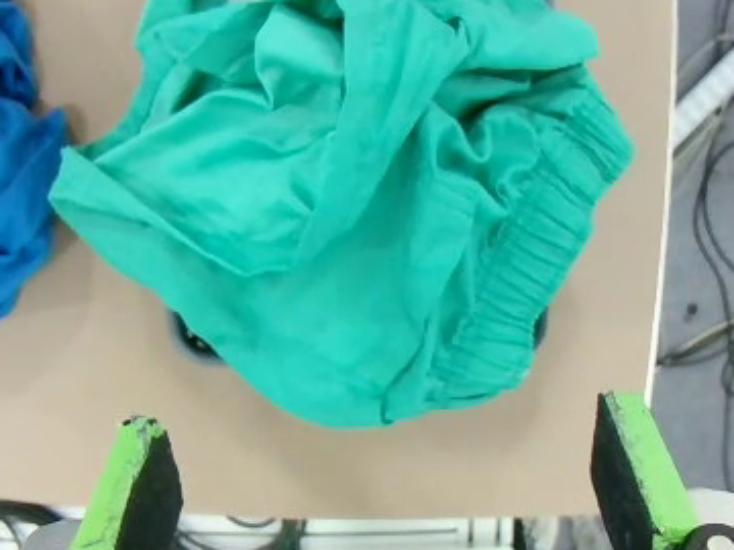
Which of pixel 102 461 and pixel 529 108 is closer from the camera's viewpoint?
pixel 529 108

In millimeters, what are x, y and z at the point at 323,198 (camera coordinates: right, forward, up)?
(-16, 270, 28)

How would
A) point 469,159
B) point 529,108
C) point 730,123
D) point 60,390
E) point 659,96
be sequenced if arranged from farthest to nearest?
1. point 730,123
2. point 60,390
3. point 659,96
4. point 529,108
5. point 469,159

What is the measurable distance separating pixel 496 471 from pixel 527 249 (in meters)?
0.300

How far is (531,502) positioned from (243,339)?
0.345m

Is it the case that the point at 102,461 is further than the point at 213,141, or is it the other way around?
the point at 102,461

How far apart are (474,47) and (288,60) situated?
0.077m

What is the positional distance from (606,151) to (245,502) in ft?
1.355

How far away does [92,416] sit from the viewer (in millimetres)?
582

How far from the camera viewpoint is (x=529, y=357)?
35.5 cm

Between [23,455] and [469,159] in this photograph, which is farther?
[23,455]

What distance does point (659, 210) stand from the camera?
525 millimetres

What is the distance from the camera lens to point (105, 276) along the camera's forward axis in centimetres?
55.2

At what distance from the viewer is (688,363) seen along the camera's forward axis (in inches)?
59.17

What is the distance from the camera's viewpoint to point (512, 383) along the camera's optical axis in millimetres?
358

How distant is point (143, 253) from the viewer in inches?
14.34

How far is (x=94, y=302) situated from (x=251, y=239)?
0.296 metres

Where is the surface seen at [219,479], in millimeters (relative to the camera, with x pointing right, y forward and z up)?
(-123, 593, -169)

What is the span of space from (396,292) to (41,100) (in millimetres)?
353

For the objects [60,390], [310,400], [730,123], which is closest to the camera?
[310,400]

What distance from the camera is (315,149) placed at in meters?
0.301

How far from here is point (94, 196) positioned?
35.9 cm

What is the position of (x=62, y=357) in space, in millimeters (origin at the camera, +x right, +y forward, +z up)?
(-248, 570, -67)
